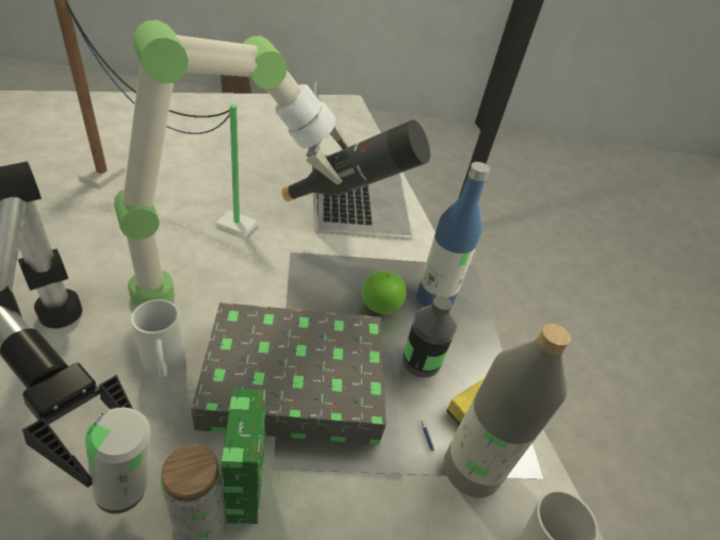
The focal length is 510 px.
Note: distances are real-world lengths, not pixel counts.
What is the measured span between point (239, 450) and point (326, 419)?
0.19 metres

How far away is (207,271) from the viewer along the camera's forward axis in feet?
3.23

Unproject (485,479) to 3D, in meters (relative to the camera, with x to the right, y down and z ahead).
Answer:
(0.169, 0.284, 0.694)

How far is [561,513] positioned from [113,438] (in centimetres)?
56.6

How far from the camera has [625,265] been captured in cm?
238.1

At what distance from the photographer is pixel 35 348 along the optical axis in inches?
23.59

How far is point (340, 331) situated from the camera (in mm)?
842

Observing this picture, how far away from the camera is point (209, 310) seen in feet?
2.99

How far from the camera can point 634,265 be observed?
2.39 m

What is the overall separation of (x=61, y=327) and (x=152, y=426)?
10.14 inches

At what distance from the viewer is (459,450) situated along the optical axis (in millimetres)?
701

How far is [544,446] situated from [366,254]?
0.50 meters

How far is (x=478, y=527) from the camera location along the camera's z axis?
0.70 metres

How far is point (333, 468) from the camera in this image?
731 millimetres

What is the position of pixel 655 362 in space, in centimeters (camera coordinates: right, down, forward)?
(111.1, 34.9, 196.1)

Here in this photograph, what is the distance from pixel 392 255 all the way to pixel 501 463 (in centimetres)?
53.2

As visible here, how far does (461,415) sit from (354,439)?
6.86 inches

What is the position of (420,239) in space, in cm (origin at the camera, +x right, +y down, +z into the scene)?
(13.5, -7.0, 115.3)
